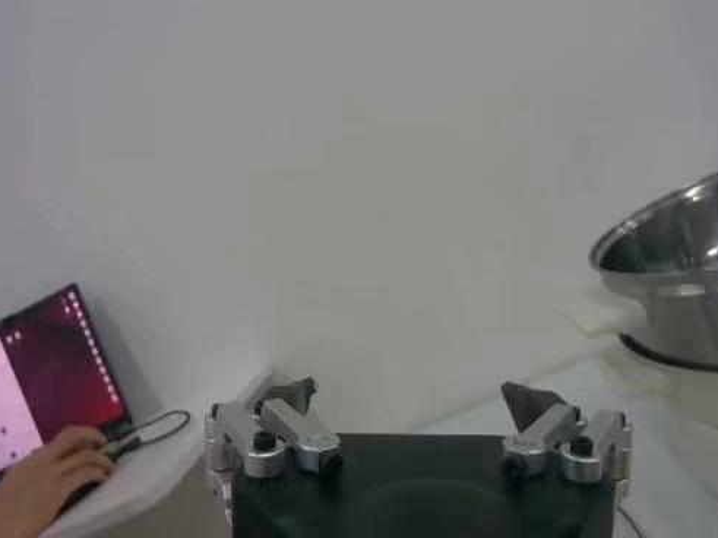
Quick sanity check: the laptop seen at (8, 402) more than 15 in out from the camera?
yep
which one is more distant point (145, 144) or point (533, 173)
point (145, 144)
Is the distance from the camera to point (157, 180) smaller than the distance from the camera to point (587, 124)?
nope
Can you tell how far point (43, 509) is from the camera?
approx. 20.4 in
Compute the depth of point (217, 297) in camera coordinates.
approx. 32.5 in
